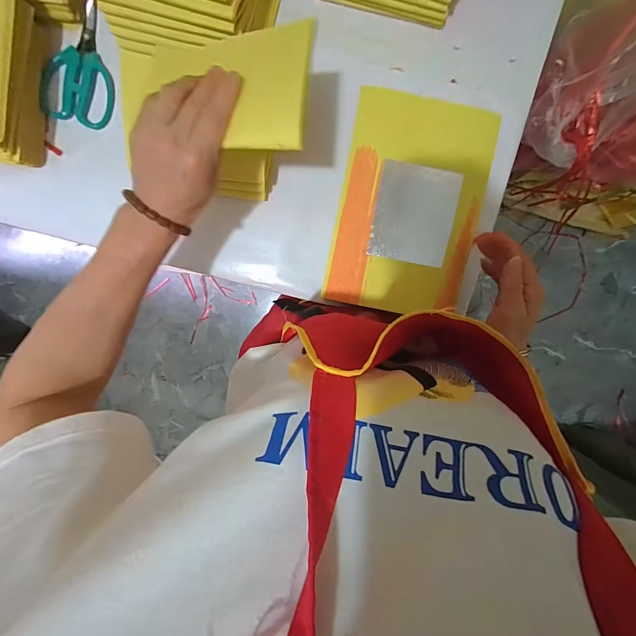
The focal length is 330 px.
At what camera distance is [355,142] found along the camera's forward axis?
14.23 inches

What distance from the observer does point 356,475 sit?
0.16 meters

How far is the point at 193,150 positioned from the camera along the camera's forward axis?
252mm

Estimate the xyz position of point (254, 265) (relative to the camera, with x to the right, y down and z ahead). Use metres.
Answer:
(-0.084, -0.070, 0.436)

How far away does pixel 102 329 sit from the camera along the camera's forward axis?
27.9cm

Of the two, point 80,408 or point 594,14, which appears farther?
point 594,14

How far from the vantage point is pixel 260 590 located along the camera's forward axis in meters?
0.13

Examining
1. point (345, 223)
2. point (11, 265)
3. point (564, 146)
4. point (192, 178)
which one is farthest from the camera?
point (11, 265)

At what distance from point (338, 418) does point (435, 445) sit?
53 millimetres

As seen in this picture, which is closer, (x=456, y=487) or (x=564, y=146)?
(x=456, y=487)

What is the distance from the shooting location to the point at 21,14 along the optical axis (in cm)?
35.1

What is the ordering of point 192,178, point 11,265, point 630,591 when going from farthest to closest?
point 11,265 → point 192,178 → point 630,591

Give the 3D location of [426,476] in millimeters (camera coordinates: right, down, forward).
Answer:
(54, 79, 165)

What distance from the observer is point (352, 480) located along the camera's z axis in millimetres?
160

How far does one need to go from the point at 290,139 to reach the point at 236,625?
0.29m

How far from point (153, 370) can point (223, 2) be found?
1.33 metres

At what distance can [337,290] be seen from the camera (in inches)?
14.96

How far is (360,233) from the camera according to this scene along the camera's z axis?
1.216 feet

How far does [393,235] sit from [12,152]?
1.451ft

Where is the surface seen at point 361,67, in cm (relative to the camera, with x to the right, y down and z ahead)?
(5.5, -32.1, 42.2)

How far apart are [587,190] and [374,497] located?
83.4 cm

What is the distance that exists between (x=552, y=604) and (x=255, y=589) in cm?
12.1

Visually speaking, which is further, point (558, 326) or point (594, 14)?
point (558, 326)
